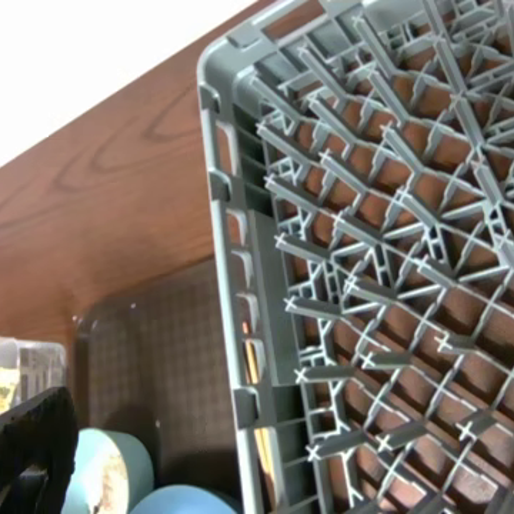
[INFO] finger alignment to the light-blue cup at (x=140, y=473): Left 3.2 centimetres, then down 0.1 centimetres.
